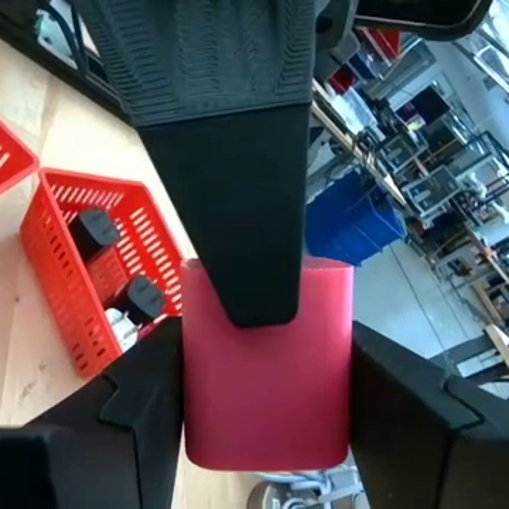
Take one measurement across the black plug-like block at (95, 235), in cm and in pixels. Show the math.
Real size ≈ 3.3 cm
Opposite edges: (79, 212), (104, 249)
Size in the image = sqrt((104 - 79)^2 + (249 - 212)^2) = 45 px
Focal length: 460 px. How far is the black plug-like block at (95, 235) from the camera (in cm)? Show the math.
Distance = focal length * real size / size in the image = 460 * 3.3 / 45 = 33.7 cm
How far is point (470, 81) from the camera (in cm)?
465.1
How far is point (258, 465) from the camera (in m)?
0.08
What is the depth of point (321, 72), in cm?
290.0
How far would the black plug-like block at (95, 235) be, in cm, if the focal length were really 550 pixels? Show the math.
Distance = focal length * real size / size in the image = 550 * 3.3 / 45 = 40.3 cm
